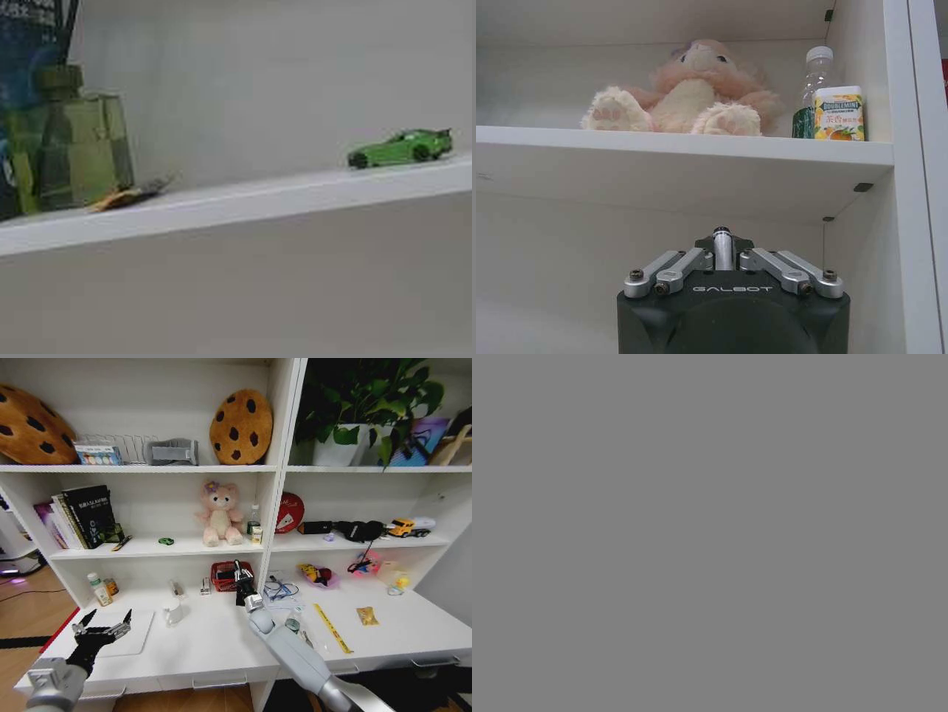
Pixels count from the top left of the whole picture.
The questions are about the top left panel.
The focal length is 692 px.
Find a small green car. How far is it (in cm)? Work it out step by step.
Pixel: (400, 149)
Endpoints: (348, 154), (452, 142)
Apparent size = sqrt((452 - 348)**2 + (154 - 142)**2) = 105 px
True size ~ 7.9 cm
Depth = focal length * true size / apparent size = 692 * 7.9 / 105 = 52.1 cm
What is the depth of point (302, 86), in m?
0.676
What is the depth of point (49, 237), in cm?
46.9
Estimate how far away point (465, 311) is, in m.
0.713
